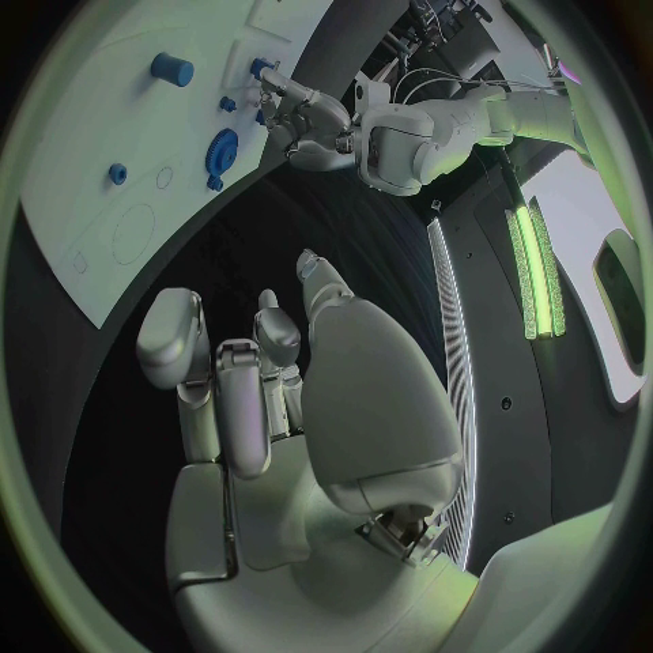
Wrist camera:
Query: Where along the depth axis is point (475, 218), counting from the camera, in metres? Roughly is fine. Reply in plain English.
Result: The camera's distance to point (475, 218) comes out to 1.6 m.
Query: Point (433, 291) — depth, in metres? Roughly is fine. Reply in plain English.
Result: Point (433, 291) sits 1.6 m from the camera.
Query: the depth at point (295, 181), in metres? Roughly is fine. Reply in plain English.
Result: Relative to the camera, point (295, 181) sits at a depth of 0.9 m.
Query: ok so point (403, 313) and point (427, 253), which one is further away from the camera in this shot
Reply in plain English.
Result: In this photo, of point (403, 313) and point (427, 253), the more distant one is point (427, 253).
Query: Quick one: depth of point (461, 271), in metres? Roughly is fine. Reply in plain English.
Result: In this image, the depth of point (461, 271) is roughly 1.5 m.
